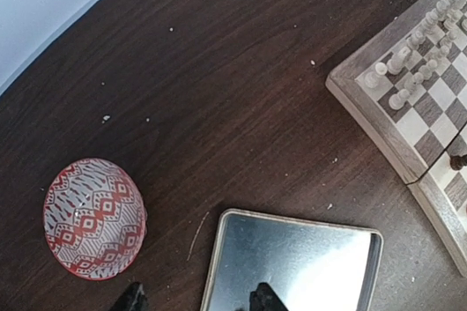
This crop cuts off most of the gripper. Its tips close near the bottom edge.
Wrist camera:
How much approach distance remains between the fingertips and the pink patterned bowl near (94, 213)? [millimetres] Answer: 189 mm
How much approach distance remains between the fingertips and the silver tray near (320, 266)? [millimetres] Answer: 126 mm
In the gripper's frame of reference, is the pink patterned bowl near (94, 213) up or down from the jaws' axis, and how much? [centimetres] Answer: 11.4 cm down
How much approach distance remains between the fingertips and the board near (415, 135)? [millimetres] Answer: 166 mm
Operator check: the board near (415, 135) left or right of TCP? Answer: right
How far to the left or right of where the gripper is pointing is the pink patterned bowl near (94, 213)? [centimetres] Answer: 11.6 cm left
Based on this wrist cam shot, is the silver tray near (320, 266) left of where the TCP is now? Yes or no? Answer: no
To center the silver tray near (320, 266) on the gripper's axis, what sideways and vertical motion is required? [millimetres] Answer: 122 mm right / 133 mm down
